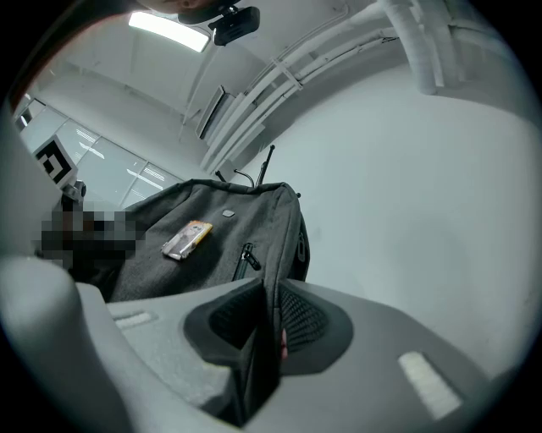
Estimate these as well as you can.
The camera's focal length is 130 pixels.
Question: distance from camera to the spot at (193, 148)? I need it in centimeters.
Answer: Approximately 206.1 centimeters.

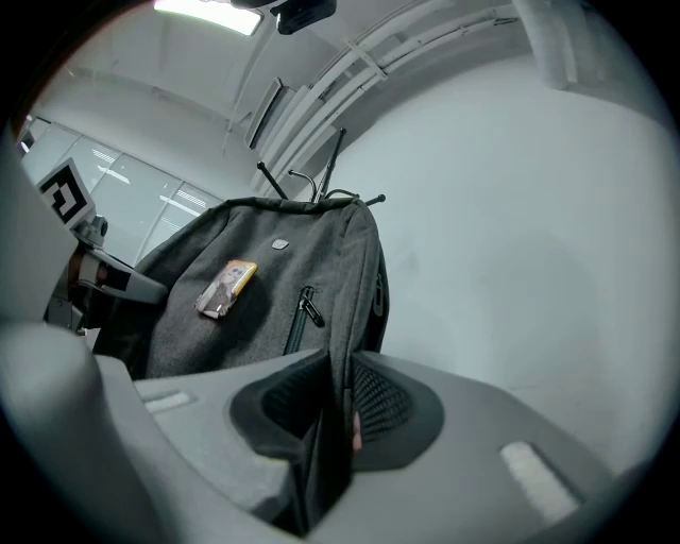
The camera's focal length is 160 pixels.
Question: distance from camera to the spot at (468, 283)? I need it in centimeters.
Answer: Approximately 30.9 centimeters.

